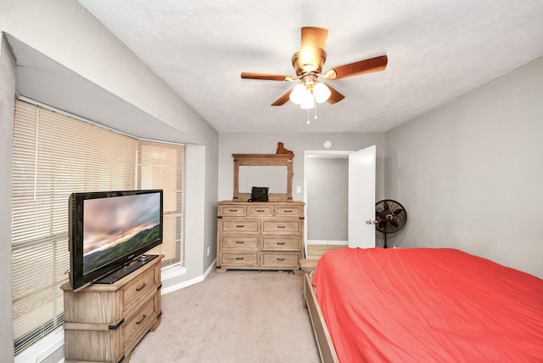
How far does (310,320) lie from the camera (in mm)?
2088

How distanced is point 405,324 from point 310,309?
115 centimetres

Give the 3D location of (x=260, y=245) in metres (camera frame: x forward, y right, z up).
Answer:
(3.17, -0.18, -0.98)

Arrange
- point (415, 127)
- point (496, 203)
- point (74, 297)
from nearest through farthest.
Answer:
point (74, 297) → point (496, 203) → point (415, 127)

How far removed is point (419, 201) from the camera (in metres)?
2.74

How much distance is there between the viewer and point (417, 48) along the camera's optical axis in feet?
4.56

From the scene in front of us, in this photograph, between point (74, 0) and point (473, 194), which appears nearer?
point (74, 0)

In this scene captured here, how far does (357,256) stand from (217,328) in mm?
1481

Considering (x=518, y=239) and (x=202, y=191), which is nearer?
(x=518, y=239)

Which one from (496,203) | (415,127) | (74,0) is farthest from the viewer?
(415,127)

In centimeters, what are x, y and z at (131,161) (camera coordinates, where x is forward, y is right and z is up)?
(234, -158, 23)

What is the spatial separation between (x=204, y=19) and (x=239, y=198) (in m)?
2.77

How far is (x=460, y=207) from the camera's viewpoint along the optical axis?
2148 mm

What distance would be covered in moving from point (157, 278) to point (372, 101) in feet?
9.39

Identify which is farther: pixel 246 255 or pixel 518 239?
pixel 246 255

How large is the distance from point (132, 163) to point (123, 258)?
114cm

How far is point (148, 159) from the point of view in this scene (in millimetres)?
2529

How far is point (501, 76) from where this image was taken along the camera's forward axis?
5.67 ft

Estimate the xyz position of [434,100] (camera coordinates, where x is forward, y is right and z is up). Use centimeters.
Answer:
(224, 177, 87)

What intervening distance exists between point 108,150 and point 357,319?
247cm

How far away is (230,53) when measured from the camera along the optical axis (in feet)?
4.68

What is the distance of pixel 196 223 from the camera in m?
2.95

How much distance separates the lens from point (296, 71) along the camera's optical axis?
1372 millimetres
